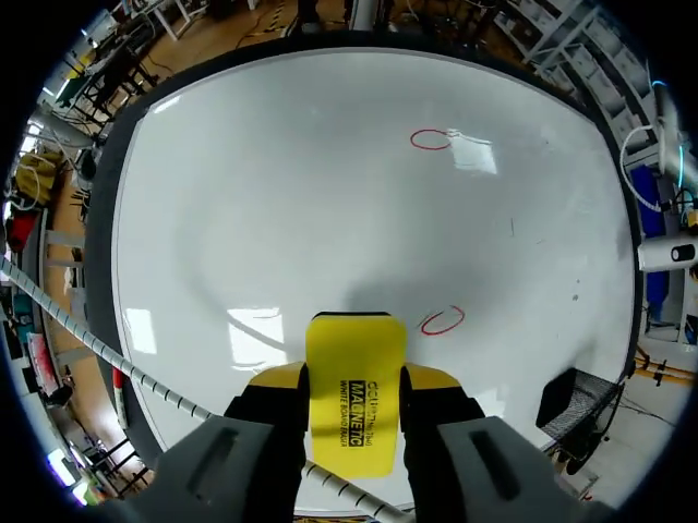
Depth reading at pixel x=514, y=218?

Relative to the camera, pixel x=514, y=218 sits at a depth of 7.1 in.

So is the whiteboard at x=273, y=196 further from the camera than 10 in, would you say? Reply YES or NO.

NO

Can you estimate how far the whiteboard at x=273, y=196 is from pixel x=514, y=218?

The distance separating pixel x=514, y=218 and the whiteboard at x=273, y=196 is roughly 8.8 in.

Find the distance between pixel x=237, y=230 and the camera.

The distance between the lens and pixel x=237, y=230 is 6.7 in.

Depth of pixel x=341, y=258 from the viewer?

The estimated depth of pixel x=341, y=258 from the camera is 6.8 in.

